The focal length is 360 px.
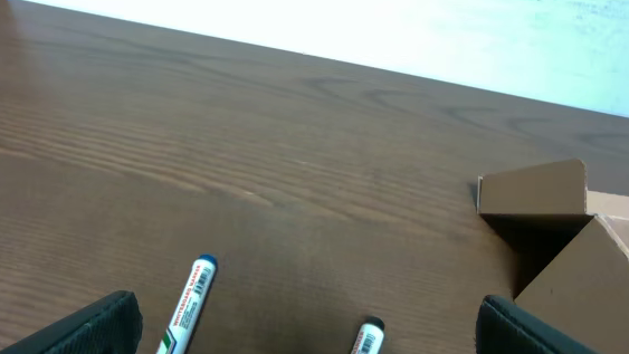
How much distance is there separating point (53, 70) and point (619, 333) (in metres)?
0.578

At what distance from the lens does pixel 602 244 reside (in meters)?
0.214

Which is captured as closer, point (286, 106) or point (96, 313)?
point (96, 313)

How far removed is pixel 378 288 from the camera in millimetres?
276

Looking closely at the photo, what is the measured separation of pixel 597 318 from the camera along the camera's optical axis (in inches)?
8.08

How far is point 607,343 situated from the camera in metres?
0.196

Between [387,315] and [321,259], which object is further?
[321,259]

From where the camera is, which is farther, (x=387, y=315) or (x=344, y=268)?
(x=344, y=268)

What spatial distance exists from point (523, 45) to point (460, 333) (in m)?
0.456

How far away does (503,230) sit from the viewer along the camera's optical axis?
0.348 m

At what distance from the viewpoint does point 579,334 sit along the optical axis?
0.214 m

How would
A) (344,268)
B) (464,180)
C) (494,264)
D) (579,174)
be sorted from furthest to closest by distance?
(464,180) > (494,264) > (344,268) > (579,174)

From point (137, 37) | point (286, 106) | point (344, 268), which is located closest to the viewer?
point (344, 268)

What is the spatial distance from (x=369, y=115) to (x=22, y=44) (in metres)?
0.468

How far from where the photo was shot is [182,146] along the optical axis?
0.364m

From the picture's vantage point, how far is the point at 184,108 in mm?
417

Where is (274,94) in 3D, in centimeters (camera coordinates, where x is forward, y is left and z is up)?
(47.4, 5.3, 10.7)

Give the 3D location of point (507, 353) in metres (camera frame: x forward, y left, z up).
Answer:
(0.080, -0.043, -0.039)

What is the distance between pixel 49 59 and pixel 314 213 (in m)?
0.405

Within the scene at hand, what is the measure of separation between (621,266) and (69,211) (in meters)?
0.372

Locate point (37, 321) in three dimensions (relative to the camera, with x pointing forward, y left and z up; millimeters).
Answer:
(216, 171, -89)

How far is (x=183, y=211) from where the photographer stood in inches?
11.86

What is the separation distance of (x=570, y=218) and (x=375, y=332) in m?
0.150
